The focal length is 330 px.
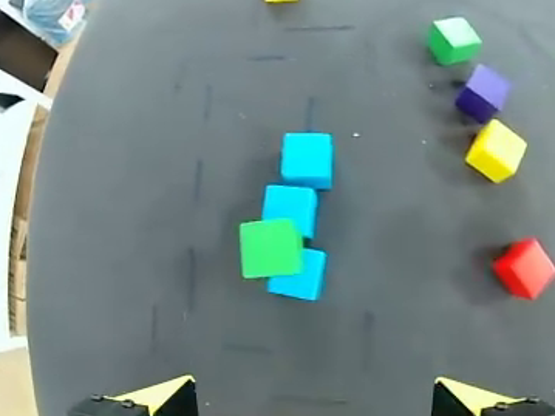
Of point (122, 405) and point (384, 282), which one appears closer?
point (122, 405)

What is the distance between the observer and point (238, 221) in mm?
234

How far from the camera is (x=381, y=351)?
0.20 meters

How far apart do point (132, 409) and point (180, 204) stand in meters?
0.19

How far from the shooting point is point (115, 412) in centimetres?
6.3

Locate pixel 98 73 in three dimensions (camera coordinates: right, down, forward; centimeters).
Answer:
(-19.6, -15.4, 29.6)

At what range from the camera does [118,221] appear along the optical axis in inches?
10.01

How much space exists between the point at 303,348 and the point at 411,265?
0.10 meters

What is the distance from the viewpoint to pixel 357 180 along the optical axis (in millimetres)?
225

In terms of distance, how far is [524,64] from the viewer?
21.9 centimetres

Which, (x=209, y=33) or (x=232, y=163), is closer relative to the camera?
(x=232, y=163)

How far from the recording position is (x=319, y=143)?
20.4 cm

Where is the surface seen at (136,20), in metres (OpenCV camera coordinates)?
(-0.163, -0.219, 0.303)

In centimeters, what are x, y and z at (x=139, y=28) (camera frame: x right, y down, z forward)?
(-15.4, -20.3, 29.8)

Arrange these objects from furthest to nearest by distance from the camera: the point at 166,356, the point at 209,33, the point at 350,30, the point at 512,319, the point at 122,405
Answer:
the point at 209,33
the point at 350,30
the point at 166,356
the point at 512,319
the point at 122,405

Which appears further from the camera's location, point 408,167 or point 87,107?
point 87,107

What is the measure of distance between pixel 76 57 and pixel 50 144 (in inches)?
4.48

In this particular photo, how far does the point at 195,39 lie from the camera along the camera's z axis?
278mm

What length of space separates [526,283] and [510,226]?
5.2 centimetres

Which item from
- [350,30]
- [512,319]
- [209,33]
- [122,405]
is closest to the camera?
[122,405]

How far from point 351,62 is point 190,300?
0.738ft

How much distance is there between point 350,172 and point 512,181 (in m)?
0.13

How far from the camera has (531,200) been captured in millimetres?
198
